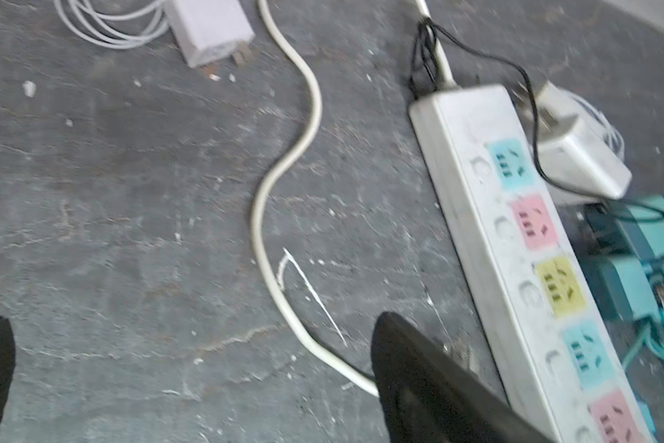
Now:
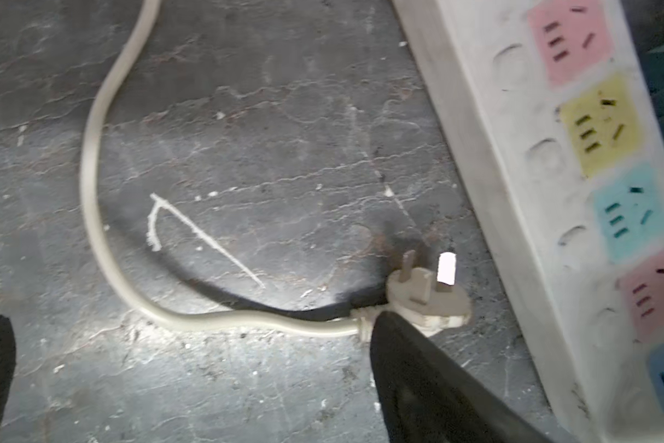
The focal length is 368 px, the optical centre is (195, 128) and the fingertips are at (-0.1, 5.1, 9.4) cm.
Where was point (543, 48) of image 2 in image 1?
[520, 225]
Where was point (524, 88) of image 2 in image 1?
[513, 245]
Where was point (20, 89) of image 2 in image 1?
[224, 157]
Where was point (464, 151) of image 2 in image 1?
[478, 281]
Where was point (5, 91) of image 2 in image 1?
[215, 155]
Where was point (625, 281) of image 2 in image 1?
[593, 408]
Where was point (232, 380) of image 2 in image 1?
[316, 420]
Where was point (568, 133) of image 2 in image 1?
[541, 283]
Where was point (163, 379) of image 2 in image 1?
[268, 400]
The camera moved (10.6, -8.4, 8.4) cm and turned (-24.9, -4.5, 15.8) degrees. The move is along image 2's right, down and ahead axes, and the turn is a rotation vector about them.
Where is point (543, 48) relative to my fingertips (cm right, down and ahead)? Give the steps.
Same point in image 1: (520, 225)
Lens distortion: small, but non-square pixels can throw off triangulation
Estimated depth ≈ 15.7 cm
Right of the camera ≈ 14.9 cm
Down from the camera ≈ -3.1 cm
From the fingertips = (right, down, depth) - fingertips = (14.9, -3.1, 15.7) - (-0.1, 5.1, 9.4) = (15.0, -8.2, 6.3) cm
Between the fingers? no
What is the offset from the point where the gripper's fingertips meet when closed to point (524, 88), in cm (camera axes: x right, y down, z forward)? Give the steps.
Same point in image 1: (513, 245)
Lens distortion: small, but non-square pixels can throw off triangulation
Estimated depth ≈ 15.7 cm
Right of the camera ≈ 14.1 cm
Down from the camera ≈ -1.5 cm
From the fingertips = (right, down, depth) - fingertips = (14.1, -1.5, 15.7) - (-0.1, 5.1, 9.4) = (14.2, -6.6, 6.3) cm
Between the fingers? no
